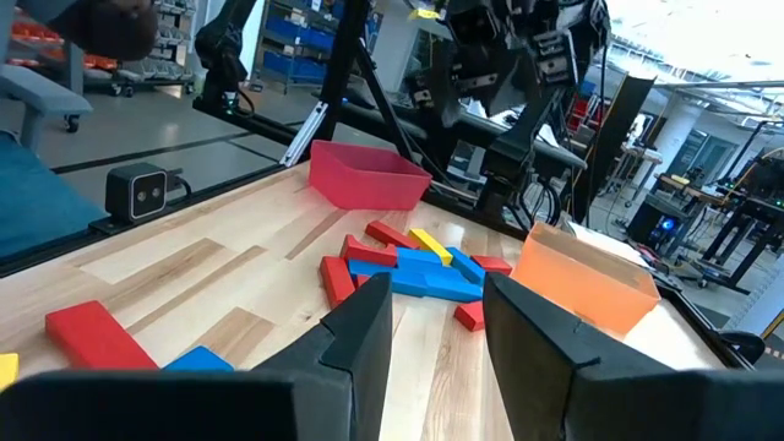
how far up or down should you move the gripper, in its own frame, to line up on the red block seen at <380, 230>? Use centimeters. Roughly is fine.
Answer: 14 cm down.
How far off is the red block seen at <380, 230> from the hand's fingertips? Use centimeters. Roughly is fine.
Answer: 43 cm.
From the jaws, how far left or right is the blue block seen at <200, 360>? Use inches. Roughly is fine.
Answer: 5 in to the left.
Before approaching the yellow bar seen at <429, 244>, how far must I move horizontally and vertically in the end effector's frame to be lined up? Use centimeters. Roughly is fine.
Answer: 3 cm to the right, 17 cm down.
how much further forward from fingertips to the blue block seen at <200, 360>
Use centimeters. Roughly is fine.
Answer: 10 cm.
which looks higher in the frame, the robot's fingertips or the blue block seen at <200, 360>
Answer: The robot's fingertips.
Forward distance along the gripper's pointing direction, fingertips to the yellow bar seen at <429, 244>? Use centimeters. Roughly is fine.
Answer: 41 cm.
